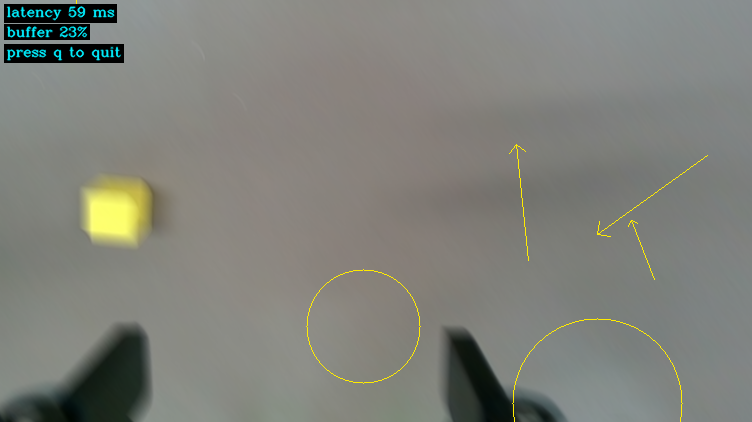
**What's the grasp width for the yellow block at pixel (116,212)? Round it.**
7 cm.

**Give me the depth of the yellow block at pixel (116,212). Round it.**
52 cm.

